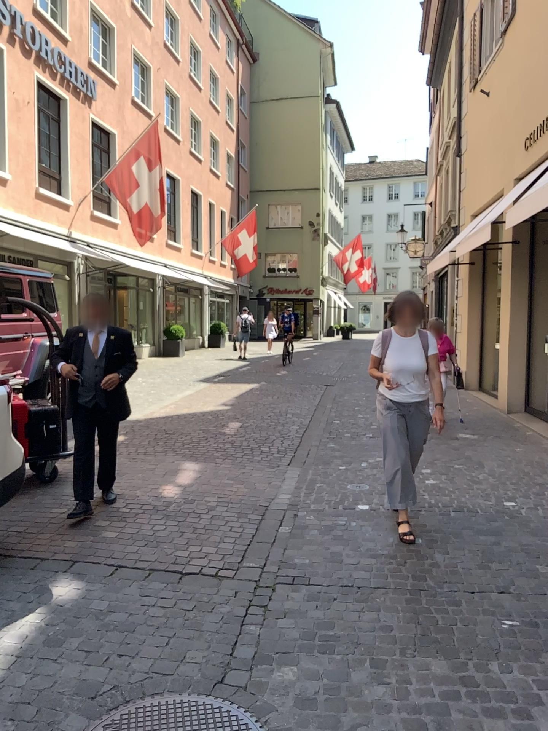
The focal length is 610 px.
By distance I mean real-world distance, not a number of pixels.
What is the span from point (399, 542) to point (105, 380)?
2.43 meters

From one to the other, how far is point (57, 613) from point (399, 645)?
1.71m

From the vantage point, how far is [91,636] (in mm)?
2896

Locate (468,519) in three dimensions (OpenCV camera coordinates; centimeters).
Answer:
(142, 115, 450)

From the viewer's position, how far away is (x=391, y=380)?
174 inches

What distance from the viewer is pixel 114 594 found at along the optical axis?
3.33 meters

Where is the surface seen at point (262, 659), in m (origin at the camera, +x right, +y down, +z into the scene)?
(-0.06, 1.34, 2.76)

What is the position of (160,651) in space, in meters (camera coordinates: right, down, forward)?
(-0.53, 1.32, 2.80)

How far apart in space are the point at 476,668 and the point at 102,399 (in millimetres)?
3141

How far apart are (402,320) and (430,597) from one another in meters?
1.89

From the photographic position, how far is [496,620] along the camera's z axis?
3.07m

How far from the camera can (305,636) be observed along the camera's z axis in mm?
2949

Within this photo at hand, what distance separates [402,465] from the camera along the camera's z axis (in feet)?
14.7

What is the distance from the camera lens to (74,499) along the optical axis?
4.60m

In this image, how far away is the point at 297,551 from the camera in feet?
13.1

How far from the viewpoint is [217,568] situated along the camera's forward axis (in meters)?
3.71
